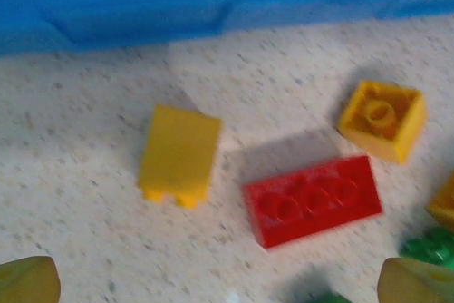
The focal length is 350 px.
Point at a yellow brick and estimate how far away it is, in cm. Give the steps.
Pixel: (381, 120)
Edge pixels: (351, 100), (419, 135)
Size in pixels = sqrt((419 - 351)^2 + (135 - 100)^2) = 76 px
True size: about 4.0 cm
Depth = focal length * true size / size in pixels = 350 * 4.0 / 76 = 18.4 cm
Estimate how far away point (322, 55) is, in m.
0.201
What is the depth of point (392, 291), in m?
0.086
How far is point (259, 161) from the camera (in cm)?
19.3
